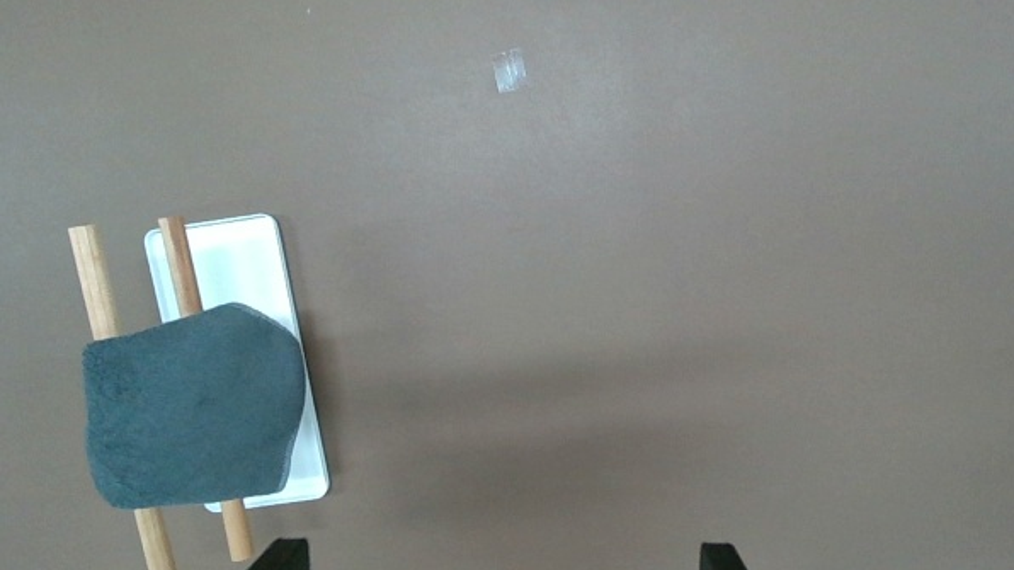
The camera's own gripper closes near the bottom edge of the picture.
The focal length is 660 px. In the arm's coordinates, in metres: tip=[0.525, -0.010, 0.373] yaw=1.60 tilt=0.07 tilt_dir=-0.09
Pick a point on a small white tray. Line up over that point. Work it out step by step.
Small white tray: pixel (240, 262)
Where the gripper would land: (541, 307)
Error right in the picture: about -0.242 m
Error up in the picture: about 0.043 m
Picture right, in the arm's axes = (cos(yaw), sin(yaw)) = (cos(1.60), sin(1.60)) = (-0.029, 1.000)
Picture up, in the arm's axes = (-sin(yaw), cos(yaw)) = (-1.000, -0.029)
Move = error right * picture right + error up * picture up = -0.242 * (-0.029, 1.000) + 0.043 * (-1.000, -0.029) = (-0.036, -0.243) m
New position = tip + move = (0.525, -0.010) + (-0.036, -0.243) = (0.489, -0.253) m
Distance to move = sqrt((-0.036)^2 + (-0.243)^2) = 0.246 m
Lined up before the move (within 0.02 m)? 0.246 >= 0.02, so no
